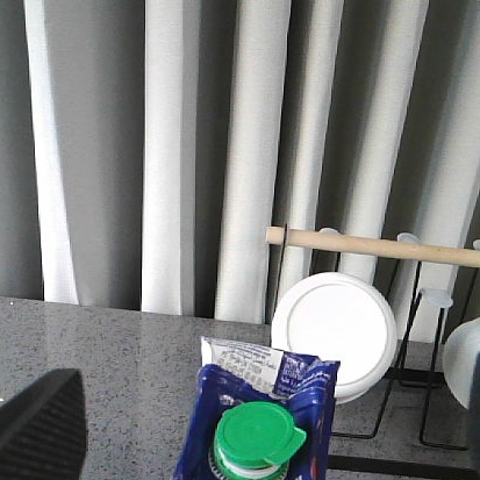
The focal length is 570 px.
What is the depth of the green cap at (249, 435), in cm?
21.8
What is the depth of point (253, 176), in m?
0.567
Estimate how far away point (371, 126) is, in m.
0.537
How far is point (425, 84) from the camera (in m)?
0.543
